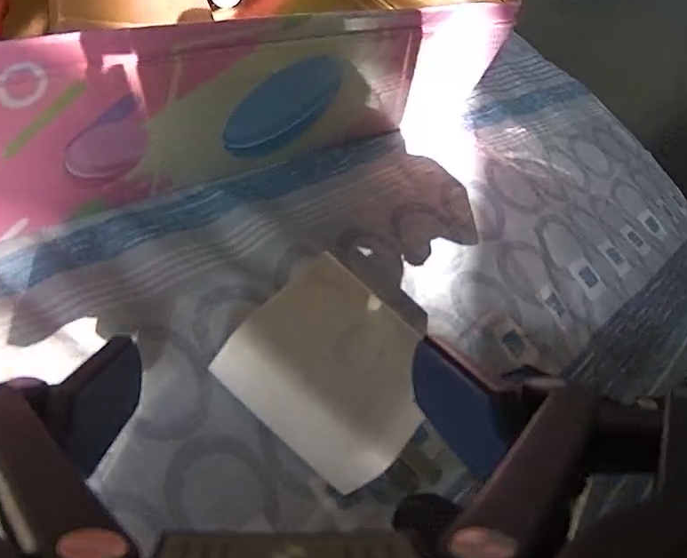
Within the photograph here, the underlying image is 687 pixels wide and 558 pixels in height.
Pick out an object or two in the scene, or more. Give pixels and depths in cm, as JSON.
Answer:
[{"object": "pink tin", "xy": [139, 137], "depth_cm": 18.3}, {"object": "small white block", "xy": [317, 390], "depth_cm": 16.8}]

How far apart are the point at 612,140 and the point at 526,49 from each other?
0.088m

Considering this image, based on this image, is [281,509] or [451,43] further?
[451,43]

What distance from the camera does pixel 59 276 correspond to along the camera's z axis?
18.0cm

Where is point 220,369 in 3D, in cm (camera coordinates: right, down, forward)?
(-3.2, 2.4, 17.4)

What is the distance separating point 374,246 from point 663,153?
37.1 cm

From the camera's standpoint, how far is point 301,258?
0.227 m

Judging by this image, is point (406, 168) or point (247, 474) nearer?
point (247, 474)

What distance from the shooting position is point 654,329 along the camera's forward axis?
0.296 metres

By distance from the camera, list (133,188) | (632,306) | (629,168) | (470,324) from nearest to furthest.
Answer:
(133,188) < (470,324) < (632,306) < (629,168)

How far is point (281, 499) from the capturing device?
172mm

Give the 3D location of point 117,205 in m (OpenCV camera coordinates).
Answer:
(-0.072, -0.023, 0.203)

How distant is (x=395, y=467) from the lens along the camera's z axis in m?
0.193

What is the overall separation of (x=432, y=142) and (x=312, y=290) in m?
0.148

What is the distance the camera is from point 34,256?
18.0 cm

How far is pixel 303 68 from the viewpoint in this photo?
0.690 ft

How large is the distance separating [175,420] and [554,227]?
0.201 meters

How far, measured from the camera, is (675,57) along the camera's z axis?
0.459 meters
